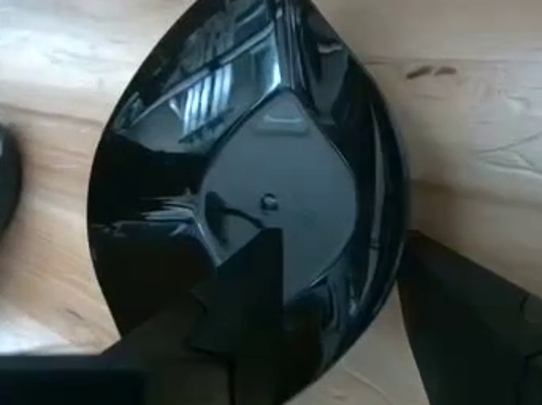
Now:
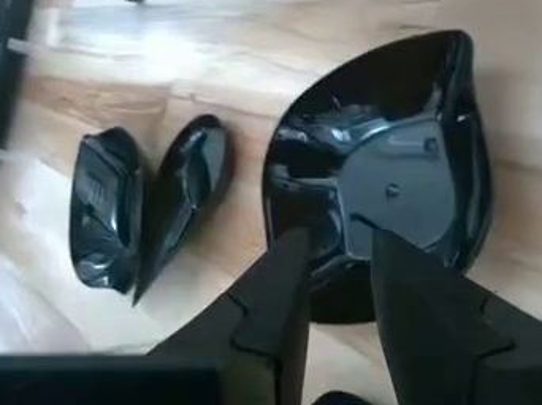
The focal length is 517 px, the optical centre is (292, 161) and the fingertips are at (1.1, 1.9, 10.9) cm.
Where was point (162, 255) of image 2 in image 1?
out of view
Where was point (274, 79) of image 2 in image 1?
[60, 70]
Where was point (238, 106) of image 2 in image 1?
[24, 105]
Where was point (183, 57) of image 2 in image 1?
out of view
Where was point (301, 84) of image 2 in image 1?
[90, 72]
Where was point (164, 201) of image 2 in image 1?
out of view
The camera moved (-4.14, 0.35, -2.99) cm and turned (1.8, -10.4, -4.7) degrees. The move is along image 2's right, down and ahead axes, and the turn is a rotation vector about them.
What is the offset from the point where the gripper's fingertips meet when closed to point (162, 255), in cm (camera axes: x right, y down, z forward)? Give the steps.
Match in image 1: out of view, so can't triangulate
Depth ≈ 24.9 cm
Right of the camera = (x − centre x) × depth ÷ focal length = (162 − 292) × 24.9 ÷ 517 = -6.3 cm
Down from the camera = (y − centre y) × depth ÷ focal length = (255 − 161) × 24.9 ÷ 517 = 4.5 cm
From the fingertips = (right, down, depth) − fingertips = (-6.3, 4.5, 24.9) − (1.1, 1.9, 10.9) = (-7.4, 2.6, 14.0) cm
Between the fingers? no
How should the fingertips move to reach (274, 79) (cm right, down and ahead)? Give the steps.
Match in image 1: (60, 70)
Lens distortion: small
Corrected for the turn = (60, 70) rotated by (-1.8, 10.4, 4.7) degrees = (173, 78)
Disparity in x = 173 − 274 = -101 px
Pixels from centre = 173 − 292 = -119 px
Depth = (focal length × move right − pixels from centre × move ahead) ÷ disparity = (517 × (-4.14) − (-119) × (-2.99)) ÷ (-101) = (-2140.38 − 355.81) ÷ (-101) = -2496.19 ÷ (-101) = 24.7 cm
Right of the camera = (x − centre x) × depth ÷ focal length = (274 − 292) × 24.7 ÷ 517 = -0.9 cm
Down from the camera = (y − centre y) × depth ÷ focal length = (79 − 161) × 24.7 ÷ 517 = -3.9 cm
From the fingertips = (right, down, depth) − fingertips = (-0.9, -3.9, 24.7) − (1.1, 1.9, 10.9) = (-2.0, -5.8, 13.8) cm
Between the fingers? no
